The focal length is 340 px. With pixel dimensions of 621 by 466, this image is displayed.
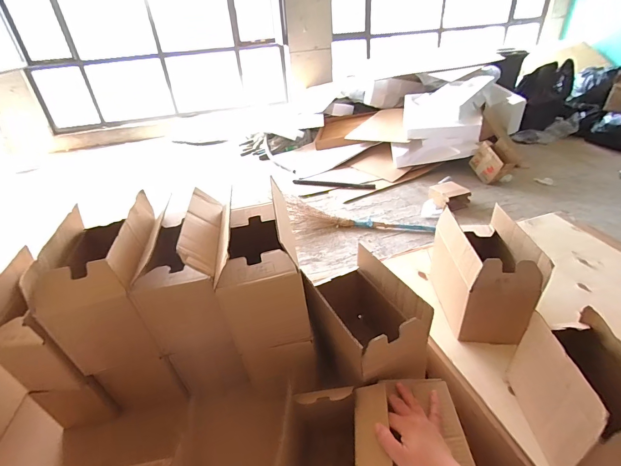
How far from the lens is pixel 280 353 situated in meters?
0.63

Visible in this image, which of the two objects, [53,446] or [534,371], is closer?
[534,371]

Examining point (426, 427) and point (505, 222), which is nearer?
point (426, 427)

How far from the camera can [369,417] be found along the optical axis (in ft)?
1.60

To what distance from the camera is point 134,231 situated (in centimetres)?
59.1

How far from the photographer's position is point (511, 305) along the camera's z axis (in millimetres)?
704

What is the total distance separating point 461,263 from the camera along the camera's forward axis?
2.367ft

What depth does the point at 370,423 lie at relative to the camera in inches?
18.88

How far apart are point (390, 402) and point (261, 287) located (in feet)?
0.83

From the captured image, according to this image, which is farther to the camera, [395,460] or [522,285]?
[522,285]

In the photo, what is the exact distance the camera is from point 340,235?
268.8 cm

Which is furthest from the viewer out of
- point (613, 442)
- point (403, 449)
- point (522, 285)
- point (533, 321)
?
point (522, 285)

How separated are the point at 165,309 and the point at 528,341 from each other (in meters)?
0.64

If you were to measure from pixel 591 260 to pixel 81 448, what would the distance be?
1392mm

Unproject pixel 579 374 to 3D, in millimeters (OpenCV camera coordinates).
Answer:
(393, 206, 497)

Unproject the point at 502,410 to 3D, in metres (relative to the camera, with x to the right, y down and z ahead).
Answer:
(0.356, 0.330, 0.633)

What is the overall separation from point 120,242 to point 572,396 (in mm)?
733

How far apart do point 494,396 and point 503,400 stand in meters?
0.02

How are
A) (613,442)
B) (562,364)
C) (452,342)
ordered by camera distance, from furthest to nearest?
(452,342)
(562,364)
(613,442)

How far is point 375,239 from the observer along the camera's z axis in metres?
2.66

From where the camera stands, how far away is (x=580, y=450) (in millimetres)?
481

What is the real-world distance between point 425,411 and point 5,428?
804 mm

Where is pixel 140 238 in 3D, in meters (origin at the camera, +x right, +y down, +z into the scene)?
(-0.303, 0.010, 0.606)
